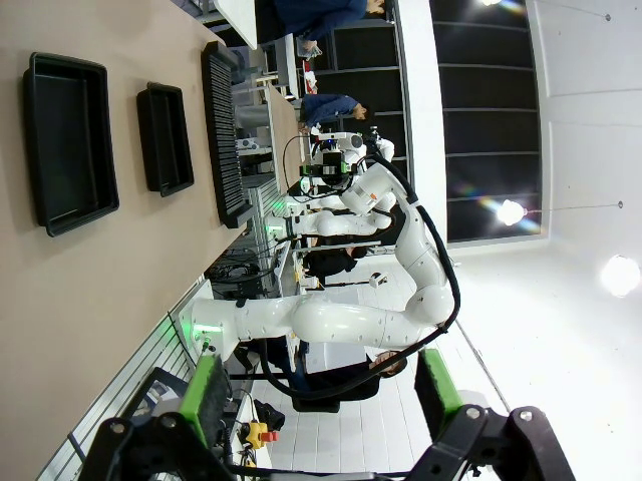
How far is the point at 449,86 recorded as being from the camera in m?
5.134

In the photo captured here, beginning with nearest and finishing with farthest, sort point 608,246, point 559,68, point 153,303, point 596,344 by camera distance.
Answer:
point 153,303 < point 596,344 < point 608,246 < point 559,68

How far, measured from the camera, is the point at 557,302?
392.1 centimetres

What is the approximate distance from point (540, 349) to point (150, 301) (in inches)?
154.15

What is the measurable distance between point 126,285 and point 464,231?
6035 mm

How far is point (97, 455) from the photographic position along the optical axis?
0.072 m

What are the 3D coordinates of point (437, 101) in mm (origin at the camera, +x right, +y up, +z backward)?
(1834, 2266, -5206)

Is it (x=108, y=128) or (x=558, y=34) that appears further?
(x=558, y=34)

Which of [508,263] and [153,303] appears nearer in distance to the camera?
[153,303]

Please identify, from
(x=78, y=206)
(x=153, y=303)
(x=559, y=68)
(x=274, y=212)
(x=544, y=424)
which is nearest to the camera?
(x=544, y=424)

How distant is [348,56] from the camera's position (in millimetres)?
5182

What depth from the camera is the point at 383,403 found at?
10.111 feet

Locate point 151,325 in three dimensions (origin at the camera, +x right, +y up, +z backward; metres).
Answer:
(-0.268, -0.126, -0.521)

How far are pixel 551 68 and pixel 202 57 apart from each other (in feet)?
19.520

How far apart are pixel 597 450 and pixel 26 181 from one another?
3410mm

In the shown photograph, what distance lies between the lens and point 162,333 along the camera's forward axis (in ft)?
2.590

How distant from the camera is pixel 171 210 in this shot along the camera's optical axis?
625 millimetres

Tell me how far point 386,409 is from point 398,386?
0.323m

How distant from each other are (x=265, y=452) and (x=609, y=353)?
11.810ft

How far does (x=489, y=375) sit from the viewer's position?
3113 mm

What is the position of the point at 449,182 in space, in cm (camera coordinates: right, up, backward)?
(209.8, 102.1, -561.1)

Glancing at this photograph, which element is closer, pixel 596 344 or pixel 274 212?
pixel 274 212

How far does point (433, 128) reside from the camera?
5.344 meters
